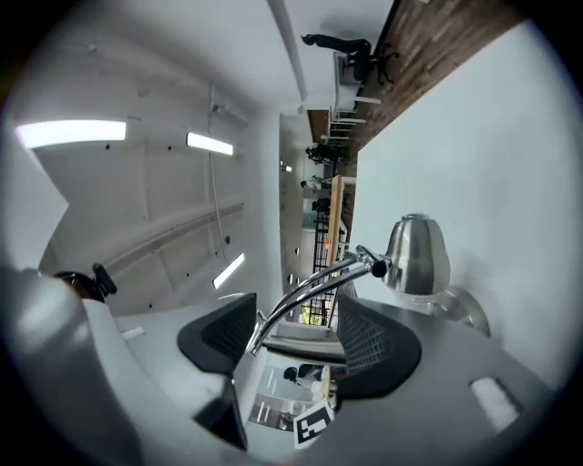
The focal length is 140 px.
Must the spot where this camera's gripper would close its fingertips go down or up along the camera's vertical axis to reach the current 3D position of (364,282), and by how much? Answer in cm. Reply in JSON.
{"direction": "down", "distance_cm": 15.8}

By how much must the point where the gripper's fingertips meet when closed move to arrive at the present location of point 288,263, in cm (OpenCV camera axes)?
(-30.5, 147.3, 557.1)

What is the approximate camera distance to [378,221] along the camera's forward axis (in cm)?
42.0

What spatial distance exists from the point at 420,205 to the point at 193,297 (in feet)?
12.67

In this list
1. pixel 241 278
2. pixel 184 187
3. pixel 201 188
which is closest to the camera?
pixel 184 187

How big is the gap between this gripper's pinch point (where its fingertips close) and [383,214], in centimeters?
40.1

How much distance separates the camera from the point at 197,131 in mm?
2000

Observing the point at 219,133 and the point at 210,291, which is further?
the point at 210,291

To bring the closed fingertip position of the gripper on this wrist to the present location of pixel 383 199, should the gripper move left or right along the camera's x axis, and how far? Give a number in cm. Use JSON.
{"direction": "right", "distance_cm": 28.1}

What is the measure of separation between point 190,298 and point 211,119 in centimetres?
395.0

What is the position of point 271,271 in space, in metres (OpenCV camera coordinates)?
(-0.829, 1.544, 4.612)

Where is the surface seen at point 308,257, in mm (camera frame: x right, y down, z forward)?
(522, 1223, 5553)

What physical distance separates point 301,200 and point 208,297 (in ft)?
14.26

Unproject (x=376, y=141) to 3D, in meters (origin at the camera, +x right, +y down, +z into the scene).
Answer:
(0.282, -0.300, 0.391)

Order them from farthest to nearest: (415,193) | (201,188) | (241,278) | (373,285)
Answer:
1. (241,278)
2. (201,188)
3. (373,285)
4. (415,193)

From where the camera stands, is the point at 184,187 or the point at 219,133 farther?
the point at 219,133

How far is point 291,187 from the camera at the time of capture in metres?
5.14

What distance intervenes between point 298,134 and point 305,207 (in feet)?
9.26

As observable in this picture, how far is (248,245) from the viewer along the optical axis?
14.543 ft

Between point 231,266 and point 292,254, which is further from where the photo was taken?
point 292,254

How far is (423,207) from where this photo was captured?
8.06 inches

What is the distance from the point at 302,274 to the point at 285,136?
18.759ft

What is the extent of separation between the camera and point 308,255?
5.53m

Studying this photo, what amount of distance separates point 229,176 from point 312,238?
12.103ft

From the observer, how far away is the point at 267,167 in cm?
355.2

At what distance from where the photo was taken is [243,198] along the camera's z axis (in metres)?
3.95

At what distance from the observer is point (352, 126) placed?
3.35m
